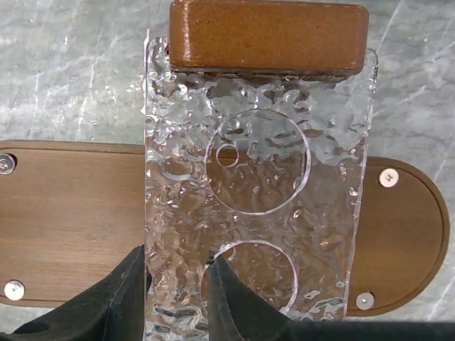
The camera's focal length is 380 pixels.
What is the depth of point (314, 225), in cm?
13.3
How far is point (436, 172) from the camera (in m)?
0.253
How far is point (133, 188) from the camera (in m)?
0.221
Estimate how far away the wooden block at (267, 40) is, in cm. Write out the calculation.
Physical span ≈ 5.8 cm
Edge pixels: (169, 36), (366, 45)
Apparent span = √((366 - 169)² + (45 - 36)²) = 197 px
Depth = focal length × physical span / apparent span = 380 × 5.8 / 197 = 11.2 cm
